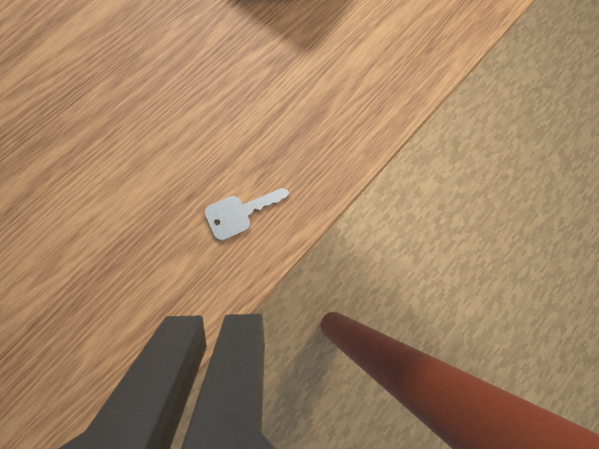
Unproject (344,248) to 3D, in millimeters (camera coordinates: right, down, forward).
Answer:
(155, 82, 1210)

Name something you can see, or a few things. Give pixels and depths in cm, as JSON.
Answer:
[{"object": "key", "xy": [238, 213], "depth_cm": 22.8}]

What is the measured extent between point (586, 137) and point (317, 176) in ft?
5.381

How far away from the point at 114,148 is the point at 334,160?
144mm

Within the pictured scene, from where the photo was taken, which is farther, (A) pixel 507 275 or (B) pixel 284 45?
(A) pixel 507 275

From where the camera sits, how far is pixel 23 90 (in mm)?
224

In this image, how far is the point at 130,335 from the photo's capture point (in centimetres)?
21.3

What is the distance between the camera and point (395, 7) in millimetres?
267

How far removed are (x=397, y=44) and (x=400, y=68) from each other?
0.064 feet

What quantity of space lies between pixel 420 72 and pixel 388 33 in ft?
0.124

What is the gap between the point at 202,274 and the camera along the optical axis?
223mm

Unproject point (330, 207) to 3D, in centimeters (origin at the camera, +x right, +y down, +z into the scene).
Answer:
(2.1, -1.2, 24.0)

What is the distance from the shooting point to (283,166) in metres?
0.239

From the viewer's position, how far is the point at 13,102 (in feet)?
0.729

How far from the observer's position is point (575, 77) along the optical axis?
142.8cm

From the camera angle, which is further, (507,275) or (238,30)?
(507,275)

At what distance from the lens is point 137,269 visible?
8.59 inches

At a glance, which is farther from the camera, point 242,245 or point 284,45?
point 284,45
